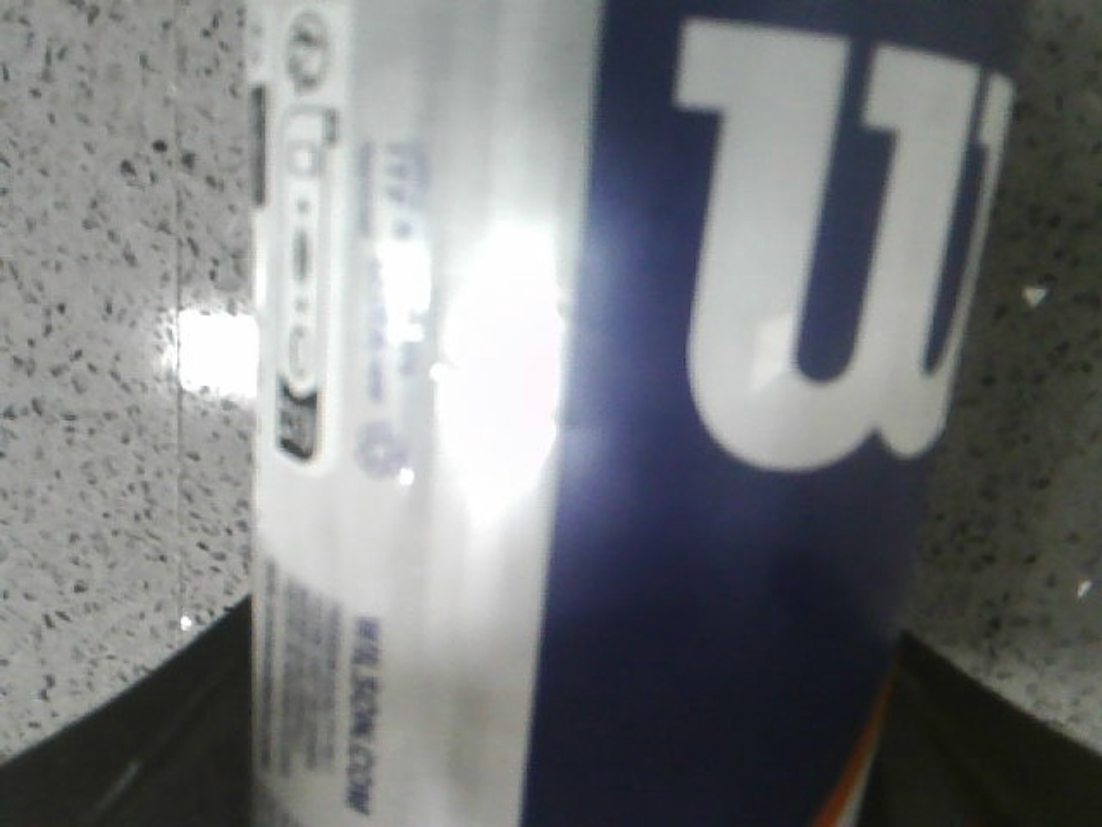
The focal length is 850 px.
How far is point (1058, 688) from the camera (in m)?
0.142
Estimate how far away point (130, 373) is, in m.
0.146
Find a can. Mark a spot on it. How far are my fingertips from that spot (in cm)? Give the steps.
Where the fingertips would meet: at (567, 626), depth ≈ 11.7 cm
Can: at (617, 267), depth ≈ 5.5 cm
Forward = object depth − fingertip depth = 5.5 − 11.7 = -6.2 cm
Right of the fingertips ≈ 0.2 cm
Down from the fingertips ≈ -4.0 cm
Straight-line distance = √(forward² + right² + down²) = √((-6.2)² + 0.2² + (-4.0)²) = 7.4 cm
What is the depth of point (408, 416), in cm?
5.9
